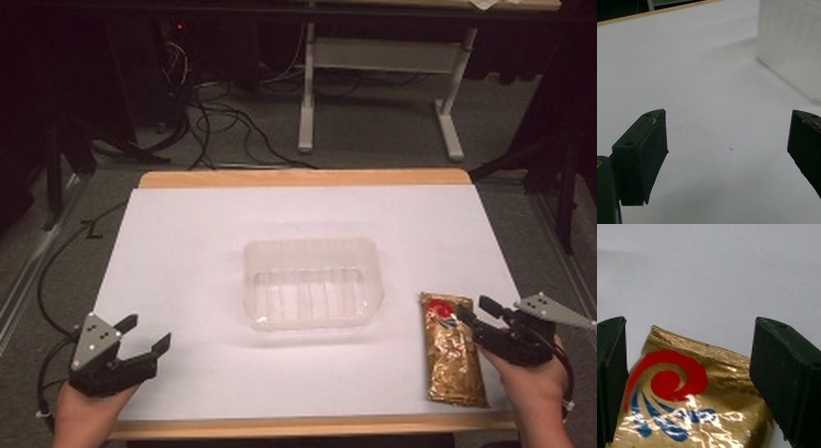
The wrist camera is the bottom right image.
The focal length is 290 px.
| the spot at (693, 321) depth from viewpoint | 23.5 centimetres. |
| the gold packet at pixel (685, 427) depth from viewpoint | 15.0 centimetres. |
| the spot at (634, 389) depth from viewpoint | 16.5 centimetres. |
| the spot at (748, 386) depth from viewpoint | 16.9 centimetres. |
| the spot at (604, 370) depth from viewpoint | 7.3 centimetres. |
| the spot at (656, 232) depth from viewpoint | 33.5 centimetres. |
